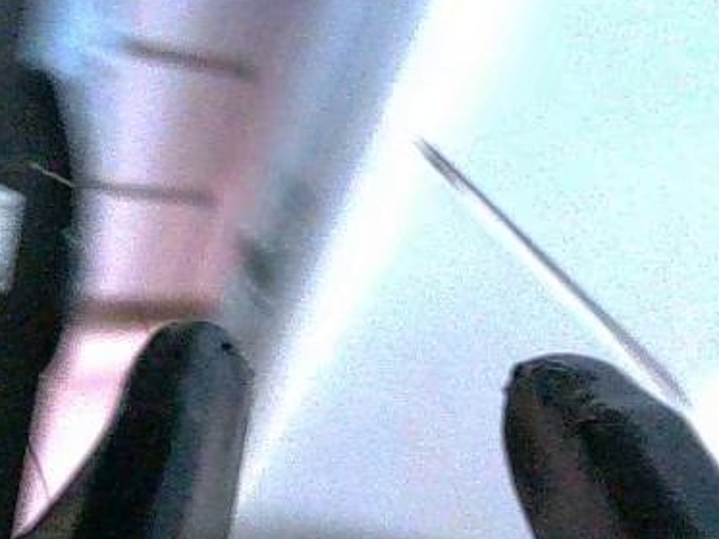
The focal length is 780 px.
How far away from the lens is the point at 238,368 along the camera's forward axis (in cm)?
9.4

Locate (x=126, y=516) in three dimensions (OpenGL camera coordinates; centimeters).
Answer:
(-1.9, -2.0, -6.1)

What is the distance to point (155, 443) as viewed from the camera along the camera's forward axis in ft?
0.227

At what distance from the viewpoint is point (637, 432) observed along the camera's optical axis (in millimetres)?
76

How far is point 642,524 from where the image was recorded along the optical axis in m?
0.067

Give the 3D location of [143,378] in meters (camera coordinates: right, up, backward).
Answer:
(-0.022, -0.011, -0.079)

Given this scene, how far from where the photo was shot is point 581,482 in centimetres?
7.6

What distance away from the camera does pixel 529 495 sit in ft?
0.298

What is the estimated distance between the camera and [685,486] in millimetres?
69

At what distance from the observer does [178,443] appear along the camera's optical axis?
70mm

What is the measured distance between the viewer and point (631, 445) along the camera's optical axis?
0.074m
